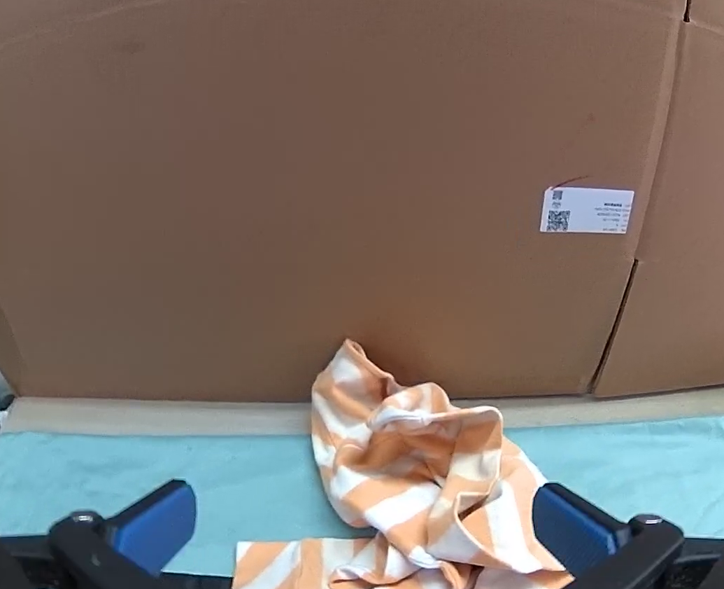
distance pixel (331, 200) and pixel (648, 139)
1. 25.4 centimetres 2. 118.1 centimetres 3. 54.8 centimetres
1.
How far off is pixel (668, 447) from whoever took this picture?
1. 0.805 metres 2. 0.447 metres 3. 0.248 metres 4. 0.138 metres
2.
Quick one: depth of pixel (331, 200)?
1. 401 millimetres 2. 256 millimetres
1.
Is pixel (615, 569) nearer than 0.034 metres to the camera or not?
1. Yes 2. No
2.
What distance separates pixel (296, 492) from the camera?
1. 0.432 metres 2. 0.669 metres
1.
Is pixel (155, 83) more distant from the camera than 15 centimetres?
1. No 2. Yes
2.
